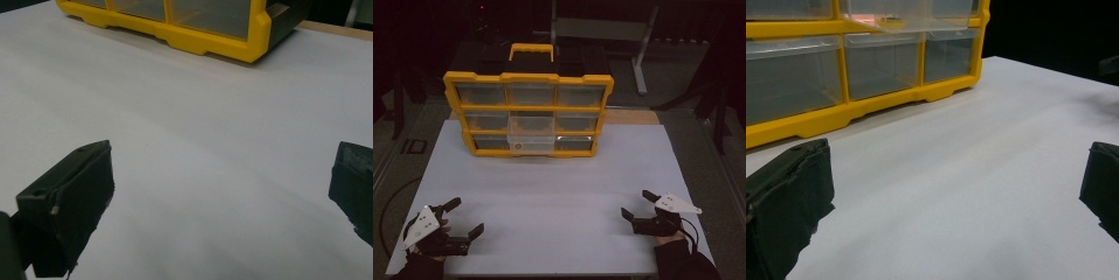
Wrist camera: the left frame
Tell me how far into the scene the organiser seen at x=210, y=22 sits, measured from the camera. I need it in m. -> 0.290 m
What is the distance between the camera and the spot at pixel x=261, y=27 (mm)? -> 243 mm
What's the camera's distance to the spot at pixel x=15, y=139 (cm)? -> 21.6 cm
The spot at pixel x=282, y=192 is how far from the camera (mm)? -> 158 mm
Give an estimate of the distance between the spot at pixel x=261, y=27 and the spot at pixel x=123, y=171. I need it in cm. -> 18.7 cm
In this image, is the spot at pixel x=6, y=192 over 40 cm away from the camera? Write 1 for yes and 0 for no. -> 0
